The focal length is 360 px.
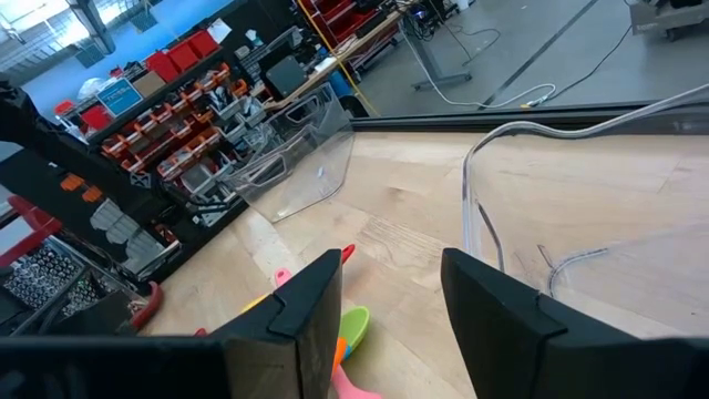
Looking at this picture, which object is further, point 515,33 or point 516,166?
point 515,33

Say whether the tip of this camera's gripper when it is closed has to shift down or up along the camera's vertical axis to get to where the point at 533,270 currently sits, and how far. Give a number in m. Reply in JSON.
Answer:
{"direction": "down", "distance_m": 0.029}

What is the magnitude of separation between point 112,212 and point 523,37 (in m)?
3.63

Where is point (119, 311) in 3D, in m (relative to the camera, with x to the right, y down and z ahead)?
(-0.231, 0.106, 0.345)

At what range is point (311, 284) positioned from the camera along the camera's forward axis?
79mm

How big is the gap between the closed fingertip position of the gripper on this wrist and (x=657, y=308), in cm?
17.3

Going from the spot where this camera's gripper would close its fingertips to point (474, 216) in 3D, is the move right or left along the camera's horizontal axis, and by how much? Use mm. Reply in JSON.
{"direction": "right", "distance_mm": 46}

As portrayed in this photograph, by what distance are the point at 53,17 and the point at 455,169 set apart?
4.81 meters

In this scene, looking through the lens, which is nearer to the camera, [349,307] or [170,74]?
[349,307]

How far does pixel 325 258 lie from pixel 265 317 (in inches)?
1.32

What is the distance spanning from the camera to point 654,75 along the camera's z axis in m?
1.70

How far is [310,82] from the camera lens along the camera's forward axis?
243.8 centimetres

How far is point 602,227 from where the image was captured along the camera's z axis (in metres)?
0.24

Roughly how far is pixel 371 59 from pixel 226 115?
11.729 feet

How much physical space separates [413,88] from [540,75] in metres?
1.50

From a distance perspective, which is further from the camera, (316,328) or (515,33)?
(515,33)

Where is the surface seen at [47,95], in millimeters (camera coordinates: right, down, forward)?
(-3226, -1116, 3695)

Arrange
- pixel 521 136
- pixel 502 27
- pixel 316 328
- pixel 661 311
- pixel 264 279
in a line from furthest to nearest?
pixel 502 27
pixel 264 279
pixel 521 136
pixel 661 311
pixel 316 328

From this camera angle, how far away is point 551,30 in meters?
2.84

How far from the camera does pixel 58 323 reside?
0.34m

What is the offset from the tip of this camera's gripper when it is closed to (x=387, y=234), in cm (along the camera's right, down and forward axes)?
(2.2, 1.5, 27.4)

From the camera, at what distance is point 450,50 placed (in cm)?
385.2

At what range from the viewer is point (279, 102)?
2.40 m

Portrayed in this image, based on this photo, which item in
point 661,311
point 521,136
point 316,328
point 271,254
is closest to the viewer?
point 316,328

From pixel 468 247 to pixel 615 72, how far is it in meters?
2.32

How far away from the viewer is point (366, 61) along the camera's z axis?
5.28 m

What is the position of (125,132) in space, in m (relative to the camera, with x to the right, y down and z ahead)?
(-1.402, -0.428, 2.157)
